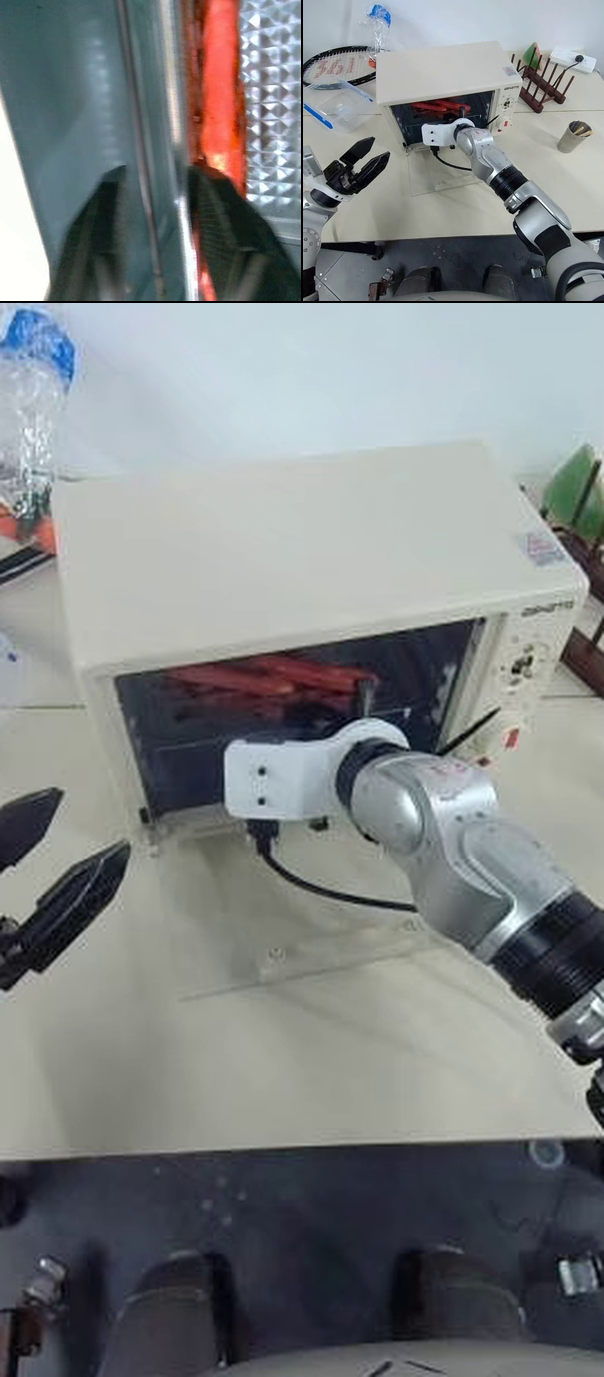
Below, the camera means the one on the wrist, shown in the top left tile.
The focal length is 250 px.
The range from the camera to the spot at pixel x=183, y=122 is nine centimetres.
From where the picture was taken, the spot at pixel x=223, y=178 is about eight centimetres away.
In this image, the sausage tray located at x=272, y=126 is behind the orange-red sausage located at x=217, y=87 by roughly fourteen centimetres.
Comparing the spot at pixel x=63, y=256 with the spot at pixel x=275, y=64, the object at greater depth is the spot at pixel x=275, y=64.
In the comparison between the spot at pixel x=280, y=68 and the spot at pixel x=170, y=25, the closer to the camera is the spot at pixel x=170, y=25.
